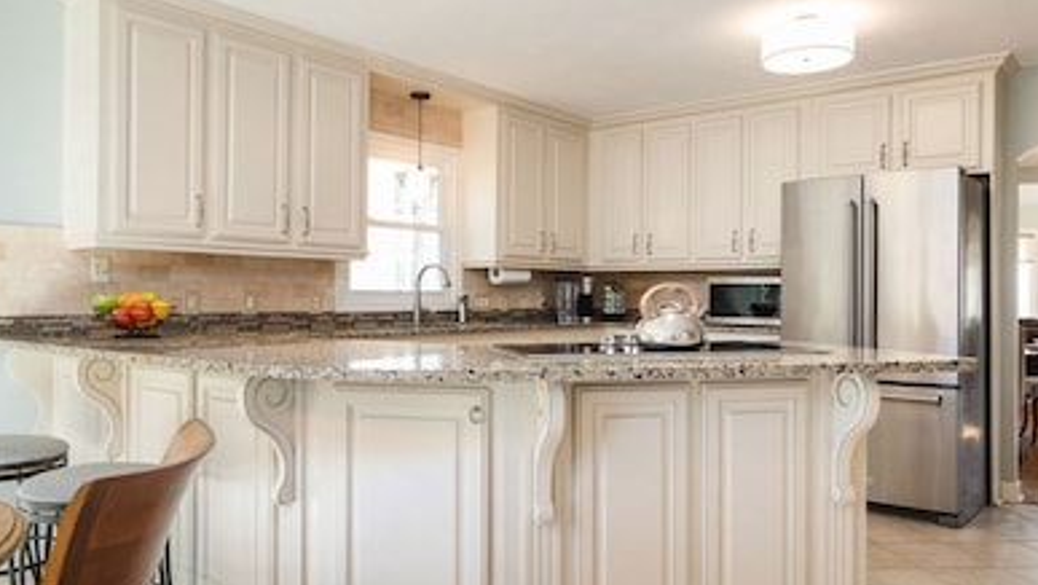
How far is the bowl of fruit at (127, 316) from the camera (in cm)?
314.6
